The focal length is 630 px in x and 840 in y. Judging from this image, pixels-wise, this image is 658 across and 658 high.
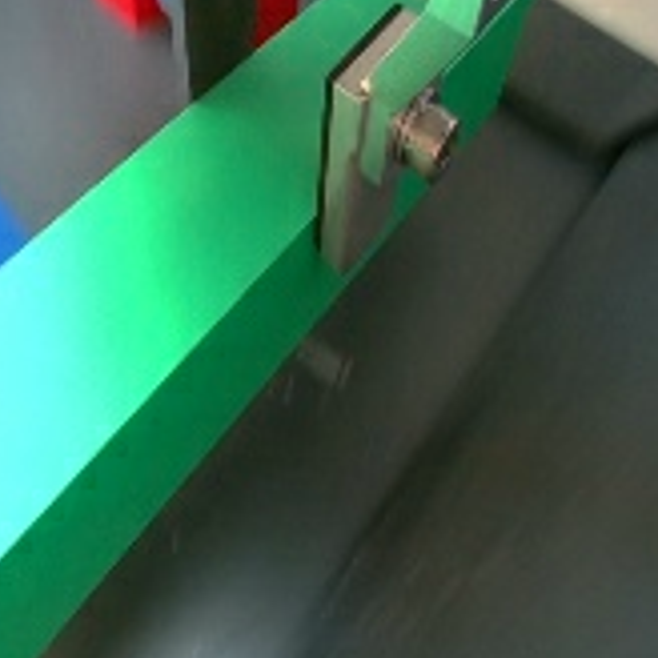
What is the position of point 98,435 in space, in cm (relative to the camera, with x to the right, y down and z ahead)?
(-4.1, 1.4, 10.9)

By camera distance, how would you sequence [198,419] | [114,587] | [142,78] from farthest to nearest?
[142,78], [114,587], [198,419]

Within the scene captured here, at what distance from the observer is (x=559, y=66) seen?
0.802ft

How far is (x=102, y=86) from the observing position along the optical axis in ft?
0.785

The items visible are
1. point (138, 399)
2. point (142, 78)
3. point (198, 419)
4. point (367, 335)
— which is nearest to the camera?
point (138, 399)

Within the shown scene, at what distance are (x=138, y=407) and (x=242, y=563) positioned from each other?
67 mm

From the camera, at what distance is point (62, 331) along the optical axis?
117mm

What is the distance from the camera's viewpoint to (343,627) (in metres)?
0.150

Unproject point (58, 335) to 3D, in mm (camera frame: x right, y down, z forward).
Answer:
(-52, 1, 116)

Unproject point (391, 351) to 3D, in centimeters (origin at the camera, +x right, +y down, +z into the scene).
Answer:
(1.9, 0.5, 20.3)

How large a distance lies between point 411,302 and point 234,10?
0.094 metres

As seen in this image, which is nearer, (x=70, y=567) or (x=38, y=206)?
(x=70, y=567)

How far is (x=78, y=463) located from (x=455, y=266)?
0.148 meters

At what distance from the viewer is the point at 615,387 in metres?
0.161

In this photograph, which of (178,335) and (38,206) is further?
(38,206)

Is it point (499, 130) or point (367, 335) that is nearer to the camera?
point (367, 335)

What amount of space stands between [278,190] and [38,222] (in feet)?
0.368

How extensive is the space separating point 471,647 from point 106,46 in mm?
218

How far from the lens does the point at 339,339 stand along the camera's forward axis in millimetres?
202

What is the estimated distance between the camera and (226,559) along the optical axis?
16.7 centimetres

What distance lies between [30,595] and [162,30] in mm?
201

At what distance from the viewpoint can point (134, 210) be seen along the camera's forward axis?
132 mm

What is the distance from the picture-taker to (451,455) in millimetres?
173
